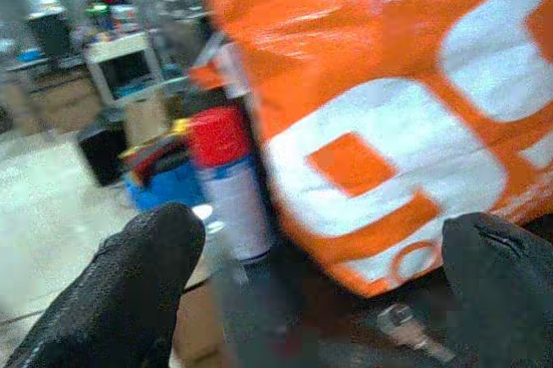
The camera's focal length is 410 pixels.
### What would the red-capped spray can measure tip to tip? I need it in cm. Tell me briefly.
Measured end to end, the red-capped spray can is approximately 19.5 cm.

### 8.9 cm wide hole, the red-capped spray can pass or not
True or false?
true

